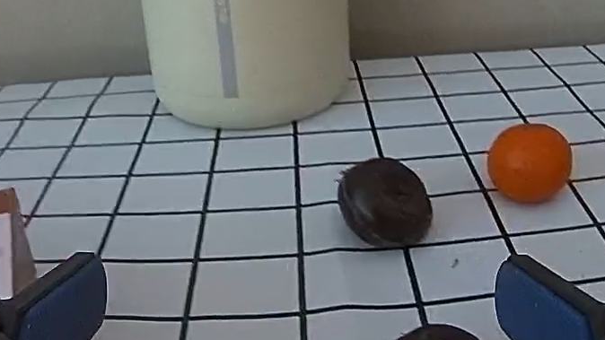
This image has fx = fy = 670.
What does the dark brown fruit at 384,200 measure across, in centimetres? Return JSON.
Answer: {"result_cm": 3.9}
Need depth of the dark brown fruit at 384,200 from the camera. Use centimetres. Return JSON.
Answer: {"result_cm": 28.5}
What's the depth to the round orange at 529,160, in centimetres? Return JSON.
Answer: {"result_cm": 30.4}
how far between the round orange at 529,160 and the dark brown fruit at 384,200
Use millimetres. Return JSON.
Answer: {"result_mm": 76}
